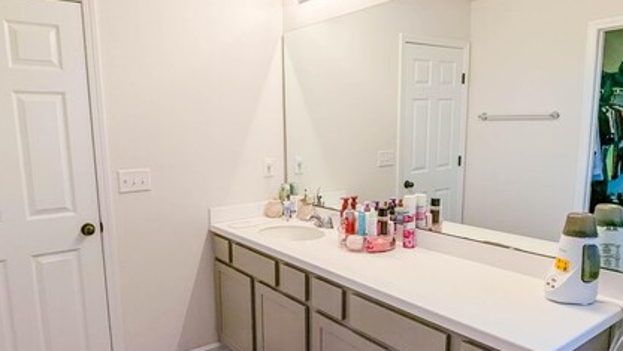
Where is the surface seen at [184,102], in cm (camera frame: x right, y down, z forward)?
(-69, -39, 250)

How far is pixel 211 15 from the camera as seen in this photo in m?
2.56

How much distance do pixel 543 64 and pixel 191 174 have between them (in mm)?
1781

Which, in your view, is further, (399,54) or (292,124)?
(292,124)

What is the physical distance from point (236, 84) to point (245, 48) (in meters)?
0.22

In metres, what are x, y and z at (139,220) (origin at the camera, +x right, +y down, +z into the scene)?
(-0.92, 0.24, 2.39)

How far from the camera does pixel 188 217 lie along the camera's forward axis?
2559 mm

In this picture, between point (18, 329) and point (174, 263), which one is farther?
point (174, 263)

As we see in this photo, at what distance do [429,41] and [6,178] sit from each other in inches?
78.3

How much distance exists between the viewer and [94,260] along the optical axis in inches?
89.0

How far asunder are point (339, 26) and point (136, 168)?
133 centimetres

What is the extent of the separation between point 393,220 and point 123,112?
1445 millimetres

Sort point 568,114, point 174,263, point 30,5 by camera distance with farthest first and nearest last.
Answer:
1. point 174,263
2. point 30,5
3. point 568,114

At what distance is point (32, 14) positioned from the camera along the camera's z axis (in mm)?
2026

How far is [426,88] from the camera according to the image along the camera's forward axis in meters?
2.14

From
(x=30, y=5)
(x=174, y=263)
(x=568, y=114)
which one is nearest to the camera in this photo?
(x=568, y=114)

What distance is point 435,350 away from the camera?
1.38 metres

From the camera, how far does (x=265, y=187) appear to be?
2.86 m

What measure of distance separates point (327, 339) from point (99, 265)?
1250 mm

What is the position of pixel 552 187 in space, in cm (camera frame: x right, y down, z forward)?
(88, 5, 169)

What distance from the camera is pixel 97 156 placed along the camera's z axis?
2.22 meters

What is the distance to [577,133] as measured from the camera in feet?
5.28

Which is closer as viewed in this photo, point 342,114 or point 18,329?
point 18,329
